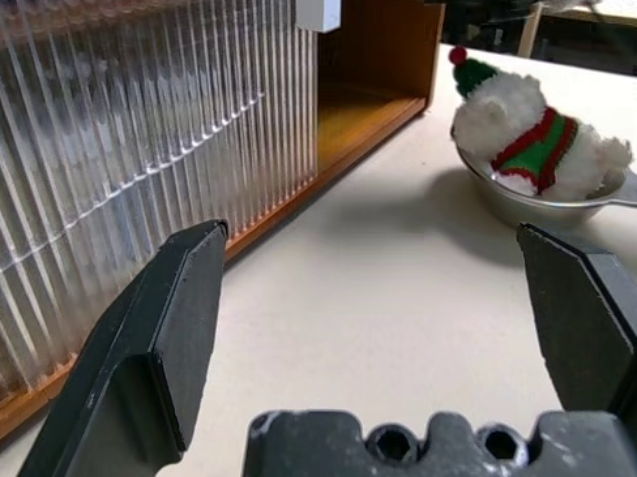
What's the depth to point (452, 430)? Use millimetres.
About 63 millimetres.

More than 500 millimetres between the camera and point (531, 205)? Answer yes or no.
No.

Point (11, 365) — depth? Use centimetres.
About 22.9 centimetres.

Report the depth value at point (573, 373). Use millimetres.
About 85 millimetres.

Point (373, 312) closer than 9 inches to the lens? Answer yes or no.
No.

